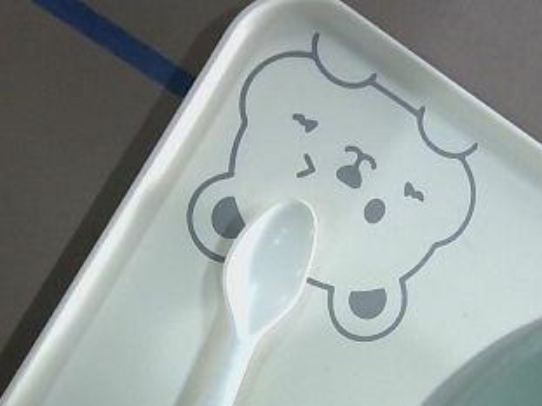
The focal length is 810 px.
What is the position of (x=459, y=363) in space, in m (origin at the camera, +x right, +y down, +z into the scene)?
(0.080, 0.068, 0.346)

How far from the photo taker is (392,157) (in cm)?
33.3

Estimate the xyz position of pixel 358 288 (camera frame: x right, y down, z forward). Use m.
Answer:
(0.036, 0.035, 0.331)

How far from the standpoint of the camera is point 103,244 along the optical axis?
11.56 inches

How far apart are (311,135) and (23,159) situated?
4.31 inches

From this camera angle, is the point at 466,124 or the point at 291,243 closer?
the point at 291,243

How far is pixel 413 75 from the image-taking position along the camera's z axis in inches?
13.01

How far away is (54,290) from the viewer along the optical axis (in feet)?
0.976

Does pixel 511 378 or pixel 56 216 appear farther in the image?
pixel 56 216

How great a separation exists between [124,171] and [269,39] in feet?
0.248

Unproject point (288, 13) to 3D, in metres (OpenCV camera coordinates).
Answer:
(0.007, -0.074, 0.313)

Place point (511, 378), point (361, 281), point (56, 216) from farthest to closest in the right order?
point (361, 281), point (56, 216), point (511, 378)

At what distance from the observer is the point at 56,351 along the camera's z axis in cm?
29.3

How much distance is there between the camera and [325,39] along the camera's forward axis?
32.2cm

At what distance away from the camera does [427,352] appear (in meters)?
0.342

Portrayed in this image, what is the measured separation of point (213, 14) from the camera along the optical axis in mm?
312

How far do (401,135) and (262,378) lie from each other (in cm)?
11.4

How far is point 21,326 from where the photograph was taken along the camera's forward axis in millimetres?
295

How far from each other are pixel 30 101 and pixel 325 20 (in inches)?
4.58

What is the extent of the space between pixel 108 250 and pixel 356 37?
128mm

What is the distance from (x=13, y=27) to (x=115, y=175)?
64 mm

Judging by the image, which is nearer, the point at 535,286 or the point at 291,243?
the point at 291,243

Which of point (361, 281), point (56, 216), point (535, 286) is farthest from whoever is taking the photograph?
point (535, 286)
